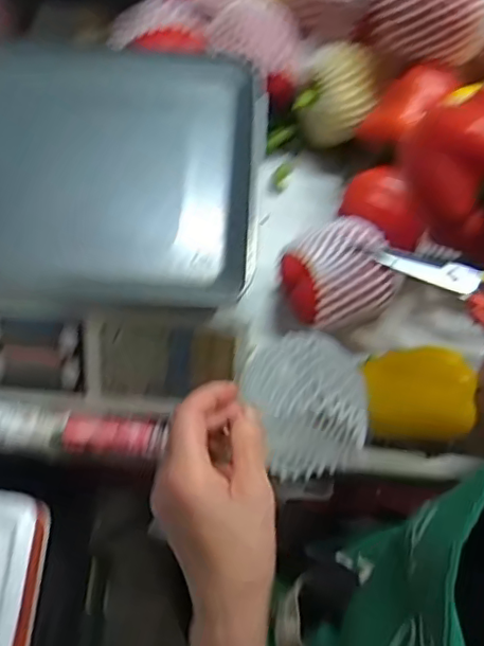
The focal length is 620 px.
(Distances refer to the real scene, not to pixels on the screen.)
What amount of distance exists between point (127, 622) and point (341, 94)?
106.6 centimetres

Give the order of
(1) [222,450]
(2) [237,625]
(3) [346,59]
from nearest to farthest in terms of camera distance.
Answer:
(2) [237,625] → (1) [222,450] → (3) [346,59]

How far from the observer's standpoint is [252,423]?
0.372 meters

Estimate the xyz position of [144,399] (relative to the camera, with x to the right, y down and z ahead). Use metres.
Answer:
(-0.086, 0.068, 0.544)

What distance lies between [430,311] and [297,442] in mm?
202

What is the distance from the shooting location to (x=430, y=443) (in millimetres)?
533

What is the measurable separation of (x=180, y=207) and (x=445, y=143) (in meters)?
0.242

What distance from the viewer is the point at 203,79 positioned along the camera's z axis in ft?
1.799

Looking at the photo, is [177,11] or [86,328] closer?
[86,328]

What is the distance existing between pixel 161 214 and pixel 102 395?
0.542 ft

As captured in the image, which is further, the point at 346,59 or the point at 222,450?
the point at 346,59

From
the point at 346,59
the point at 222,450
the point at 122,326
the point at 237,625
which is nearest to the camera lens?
the point at 237,625

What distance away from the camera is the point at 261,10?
0.610 metres

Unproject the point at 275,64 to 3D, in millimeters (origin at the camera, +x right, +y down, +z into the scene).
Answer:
(32, -246, 597)

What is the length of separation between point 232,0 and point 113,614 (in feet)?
3.593

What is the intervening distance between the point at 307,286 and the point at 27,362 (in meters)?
0.252

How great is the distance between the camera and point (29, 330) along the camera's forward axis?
0.516m

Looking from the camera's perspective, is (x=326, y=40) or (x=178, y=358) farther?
(x=326, y=40)

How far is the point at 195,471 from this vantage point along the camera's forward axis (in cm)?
33.9

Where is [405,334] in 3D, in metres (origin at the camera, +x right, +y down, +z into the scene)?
(0.160, 0.011, 0.604)

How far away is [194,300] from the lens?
1.569 feet

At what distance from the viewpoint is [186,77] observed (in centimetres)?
54.7

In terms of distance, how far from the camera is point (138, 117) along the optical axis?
1.748ft
